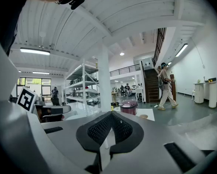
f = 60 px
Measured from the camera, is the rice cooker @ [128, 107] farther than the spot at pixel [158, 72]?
no

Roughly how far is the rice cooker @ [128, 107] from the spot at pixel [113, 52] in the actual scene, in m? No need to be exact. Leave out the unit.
8.0

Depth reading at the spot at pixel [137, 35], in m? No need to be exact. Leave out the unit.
4.1

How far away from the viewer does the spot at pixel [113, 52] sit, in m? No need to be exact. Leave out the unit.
6.9

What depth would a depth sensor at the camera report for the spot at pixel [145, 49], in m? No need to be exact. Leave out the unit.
5.1

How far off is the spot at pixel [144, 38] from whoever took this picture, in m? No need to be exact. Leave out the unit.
4.2

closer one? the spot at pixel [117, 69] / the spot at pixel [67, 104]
spot at pixel [67, 104]

